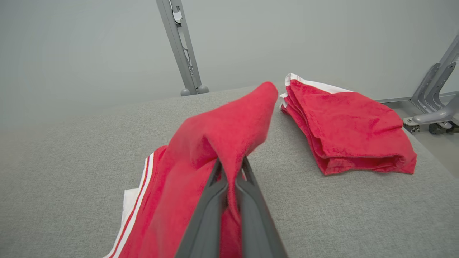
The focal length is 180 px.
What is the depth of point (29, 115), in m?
0.718
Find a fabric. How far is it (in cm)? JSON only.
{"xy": [349, 125], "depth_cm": 23.2}
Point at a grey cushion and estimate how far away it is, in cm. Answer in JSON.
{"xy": [356, 213], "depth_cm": 19.3}
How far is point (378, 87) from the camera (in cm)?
74.4
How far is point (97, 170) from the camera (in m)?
0.272
